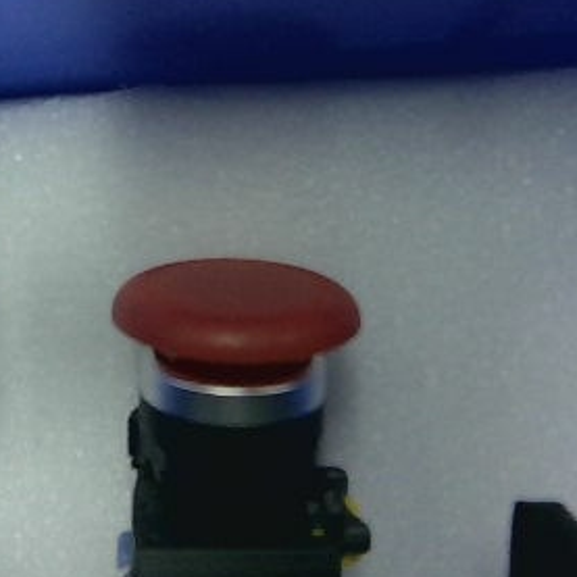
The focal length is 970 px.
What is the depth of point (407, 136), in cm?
16.7
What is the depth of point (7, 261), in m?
0.17
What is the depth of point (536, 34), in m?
0.16
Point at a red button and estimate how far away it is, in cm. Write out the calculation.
Pixel: (238, 321)
Opposite edges: (115, 321), (359, 321)
Apparent span = 359 − 115 = 244 px
Physical span ≈ 3.7 cm
Depth = focal length × physical span ÷ apparent span = 970 × 3.7 ÷ 244 = 14.7 cm
